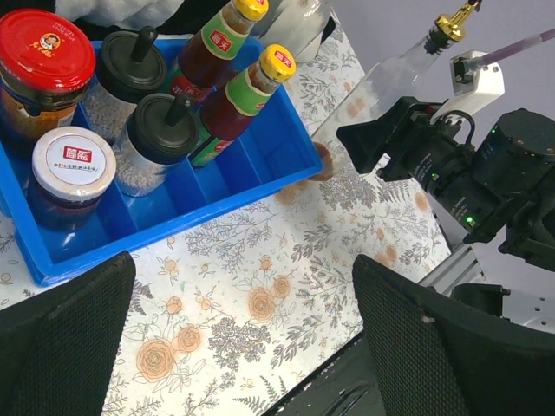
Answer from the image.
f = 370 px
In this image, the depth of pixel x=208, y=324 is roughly 0.413m.
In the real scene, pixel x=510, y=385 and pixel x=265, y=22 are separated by 0.545m, point to point.
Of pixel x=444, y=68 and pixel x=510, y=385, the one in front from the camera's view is pixel x=510, y=385.
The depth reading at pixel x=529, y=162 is 0.322m.
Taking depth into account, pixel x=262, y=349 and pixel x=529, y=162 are 0.332m apart.
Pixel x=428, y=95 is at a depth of 0.816m.
